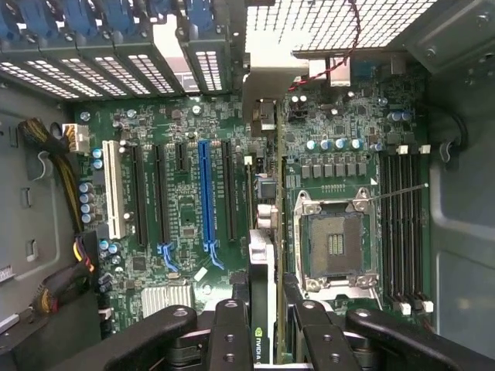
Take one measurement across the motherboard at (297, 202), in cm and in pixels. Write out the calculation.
Actual size ~ 31.5 cm
Endpoints: (83, 214), (427, 196)
Size in pixels = sqrt((427 - 83)**2 + (214 - 196)**2) = 344 px
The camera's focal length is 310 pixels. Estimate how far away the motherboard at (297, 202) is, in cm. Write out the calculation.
Depth = focal length * actual size / size in pixels = 310 * 31.5 / 344 = 28.4 cm
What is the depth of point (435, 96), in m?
0.27
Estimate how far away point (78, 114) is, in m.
0.27
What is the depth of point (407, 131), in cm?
28.0
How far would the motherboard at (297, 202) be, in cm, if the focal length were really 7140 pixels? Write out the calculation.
Depth = focal length * actual size / size in pixels = 7140 * 31.5 / 344 = 653.8 cm
